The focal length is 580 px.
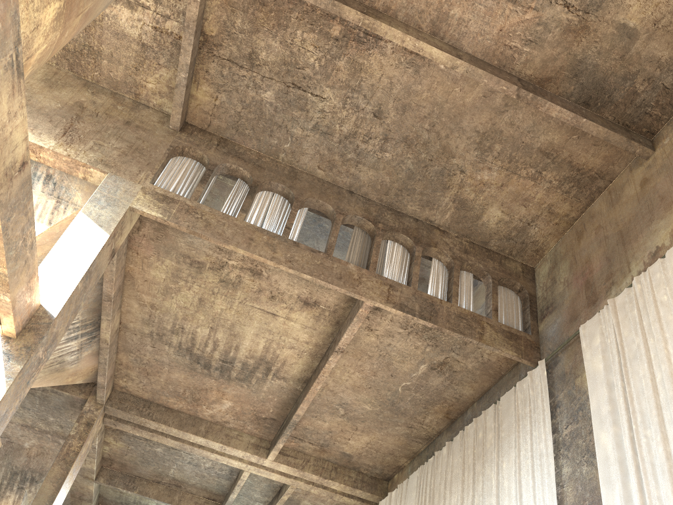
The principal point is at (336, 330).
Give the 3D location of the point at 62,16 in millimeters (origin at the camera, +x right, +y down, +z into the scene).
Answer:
(-2840, -3247, 5977)

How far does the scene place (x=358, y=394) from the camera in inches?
541

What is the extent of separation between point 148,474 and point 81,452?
5182mm

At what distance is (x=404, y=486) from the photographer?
49.1 ft

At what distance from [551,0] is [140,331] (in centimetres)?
1035

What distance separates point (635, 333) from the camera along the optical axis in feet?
27.6

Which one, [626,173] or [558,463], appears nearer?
[558,463]

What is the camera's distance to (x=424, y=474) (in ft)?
45.9

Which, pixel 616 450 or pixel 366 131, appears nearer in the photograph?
pixel 616 450

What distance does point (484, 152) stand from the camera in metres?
10.9

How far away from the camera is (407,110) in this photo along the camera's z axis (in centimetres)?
1054

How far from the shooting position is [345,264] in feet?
35.2

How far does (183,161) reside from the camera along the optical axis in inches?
444

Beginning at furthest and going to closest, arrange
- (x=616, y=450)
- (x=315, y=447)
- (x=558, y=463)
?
(x=315, y=447), (x=558, y=463), (x=616, y=450)

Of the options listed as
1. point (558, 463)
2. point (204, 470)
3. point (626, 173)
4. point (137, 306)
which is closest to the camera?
point (558, 463)

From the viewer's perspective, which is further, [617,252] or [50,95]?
[50,95]

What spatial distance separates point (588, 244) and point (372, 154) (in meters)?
4.47

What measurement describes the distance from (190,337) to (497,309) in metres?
6.77

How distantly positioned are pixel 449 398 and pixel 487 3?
787cm

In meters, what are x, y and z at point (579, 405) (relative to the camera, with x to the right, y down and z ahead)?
(3.95, 1.22, 9.40)

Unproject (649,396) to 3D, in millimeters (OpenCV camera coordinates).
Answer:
(4157, 878, 7667)

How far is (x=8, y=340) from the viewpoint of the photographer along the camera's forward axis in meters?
7.65

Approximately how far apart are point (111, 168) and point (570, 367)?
343 inches
